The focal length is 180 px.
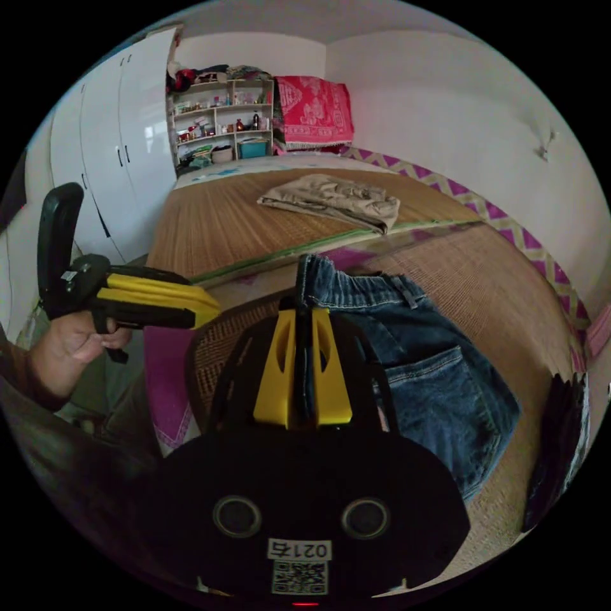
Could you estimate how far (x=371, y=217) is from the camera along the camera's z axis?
0.471 metres

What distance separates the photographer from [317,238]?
40.4 centimetres

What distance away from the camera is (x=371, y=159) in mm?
1606

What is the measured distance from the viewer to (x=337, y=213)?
1.534 feet

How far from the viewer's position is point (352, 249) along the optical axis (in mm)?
391

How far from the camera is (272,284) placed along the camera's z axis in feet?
0.993

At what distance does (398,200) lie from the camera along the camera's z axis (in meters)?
0.573

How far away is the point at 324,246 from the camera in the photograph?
0.386 m
